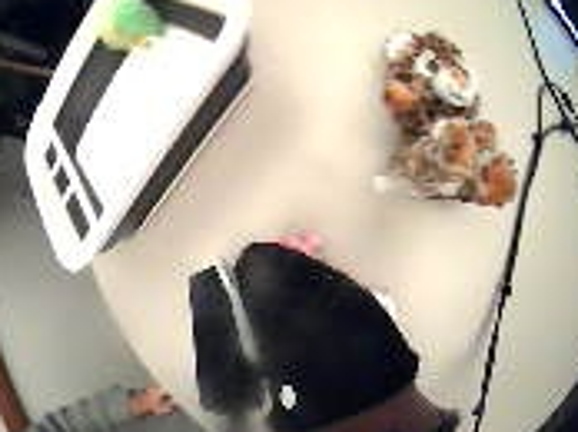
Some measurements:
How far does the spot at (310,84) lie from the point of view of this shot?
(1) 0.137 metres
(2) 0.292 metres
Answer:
2
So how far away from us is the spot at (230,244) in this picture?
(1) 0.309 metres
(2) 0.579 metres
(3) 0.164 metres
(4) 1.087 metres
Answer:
1
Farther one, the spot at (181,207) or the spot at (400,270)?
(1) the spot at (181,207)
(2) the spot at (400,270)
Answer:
1
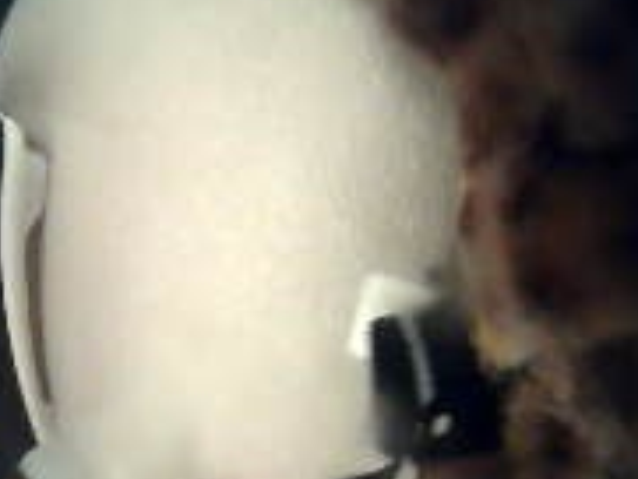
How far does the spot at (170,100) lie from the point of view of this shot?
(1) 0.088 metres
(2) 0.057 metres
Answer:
1
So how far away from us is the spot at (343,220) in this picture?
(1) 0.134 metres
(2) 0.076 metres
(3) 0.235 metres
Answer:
2
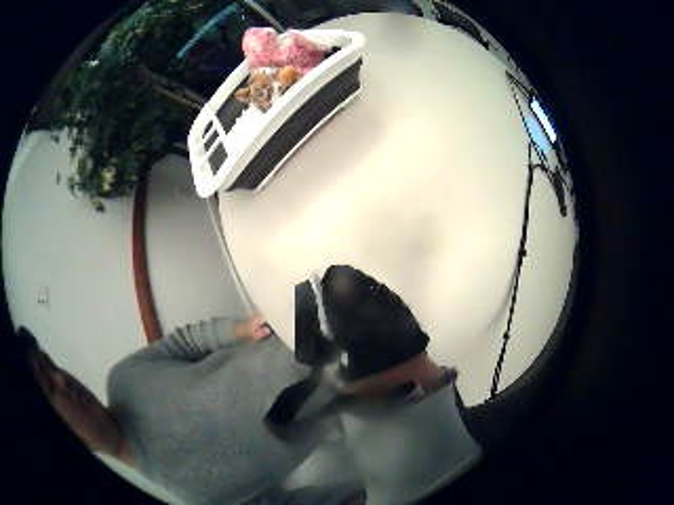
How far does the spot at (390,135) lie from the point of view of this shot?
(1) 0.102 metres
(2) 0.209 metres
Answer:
2
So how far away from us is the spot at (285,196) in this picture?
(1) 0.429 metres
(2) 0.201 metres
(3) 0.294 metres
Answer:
3
